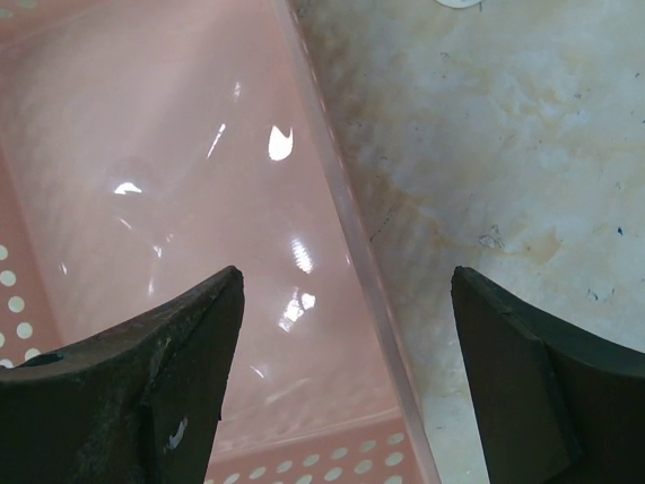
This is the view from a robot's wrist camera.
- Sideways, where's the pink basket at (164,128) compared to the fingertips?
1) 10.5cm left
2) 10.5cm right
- 1)
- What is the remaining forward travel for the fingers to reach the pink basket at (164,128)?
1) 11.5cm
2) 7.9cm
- 1)
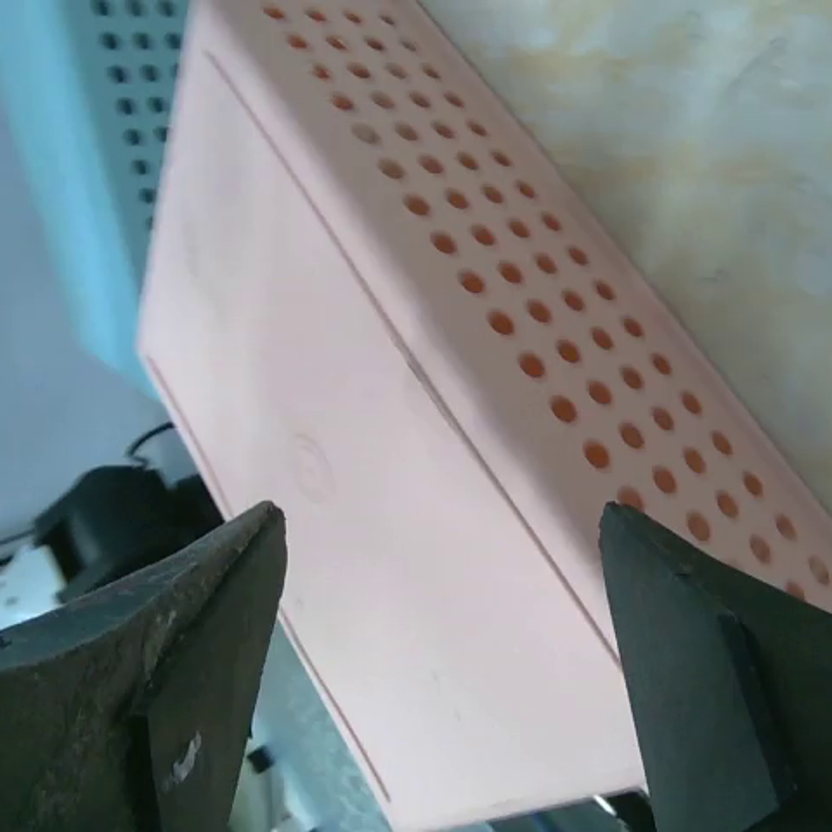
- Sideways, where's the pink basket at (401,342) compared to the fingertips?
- 1.3cm left.
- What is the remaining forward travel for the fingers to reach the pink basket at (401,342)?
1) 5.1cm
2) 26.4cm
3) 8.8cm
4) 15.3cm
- 1)
